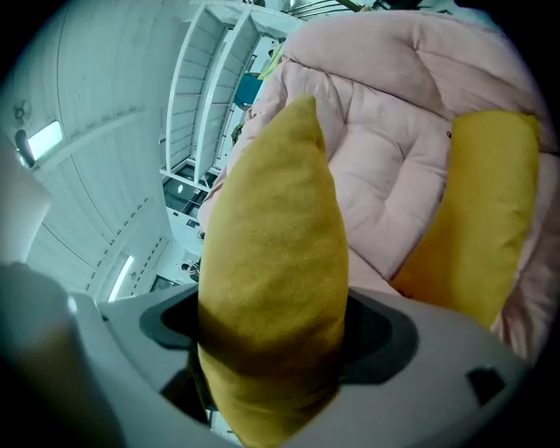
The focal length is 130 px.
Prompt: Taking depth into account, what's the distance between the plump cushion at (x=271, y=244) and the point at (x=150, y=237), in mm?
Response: It's about 4068 millimeters.

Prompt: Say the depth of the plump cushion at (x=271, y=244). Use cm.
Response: It's roughly 5.8 centimeters from the lens.

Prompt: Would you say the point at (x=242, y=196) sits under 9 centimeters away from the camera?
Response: Yes.

